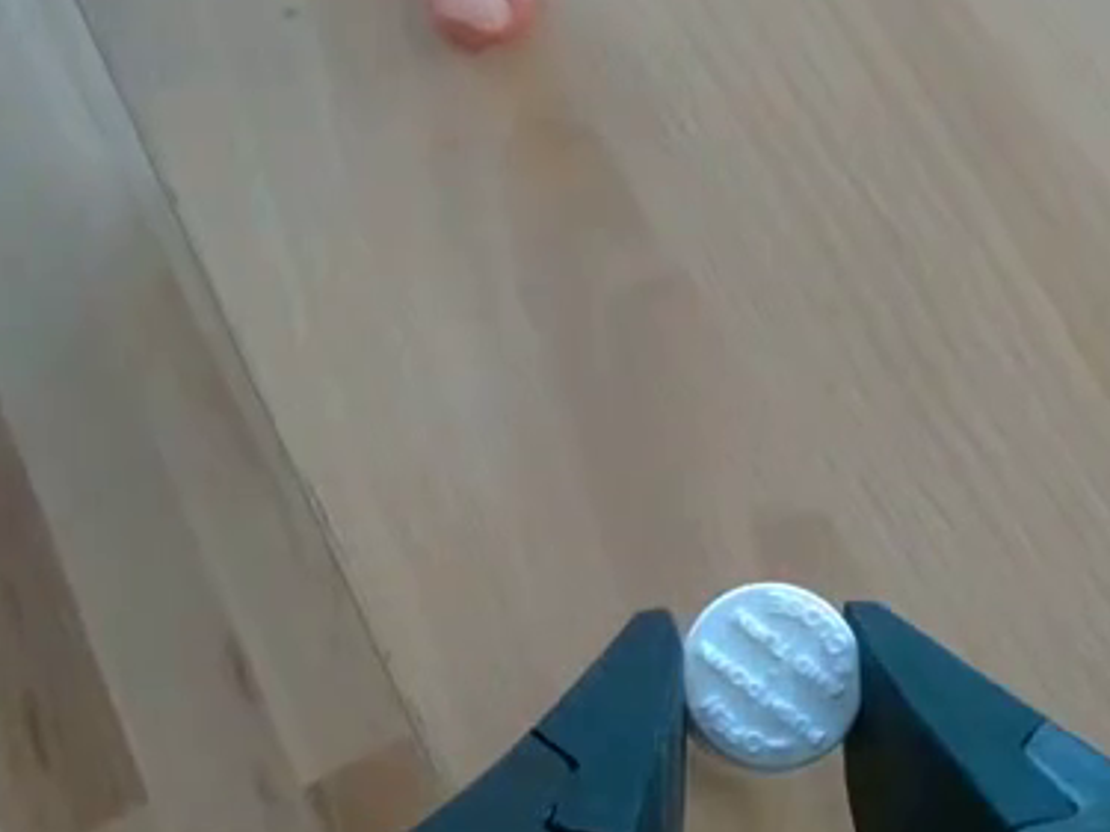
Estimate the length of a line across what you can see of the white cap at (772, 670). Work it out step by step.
Actual size ≈ 1.8 cm
Opposite edges: (772, 584), (772, 768)
Size in pixels = 768 - 584 = 184 px
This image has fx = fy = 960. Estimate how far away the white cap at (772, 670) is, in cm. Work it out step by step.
Depth = focal length × actual size / size in pixels = 960 × 1.8 / 184 = 9.4 cm
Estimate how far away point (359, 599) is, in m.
0.168
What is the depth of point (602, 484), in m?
0.174
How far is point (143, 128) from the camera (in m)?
0.191
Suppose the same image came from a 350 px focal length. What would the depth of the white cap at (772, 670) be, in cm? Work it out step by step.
Depth = focal length × actual size / size in pixels = 350 × 1.8 / 184 = 3.4 cm
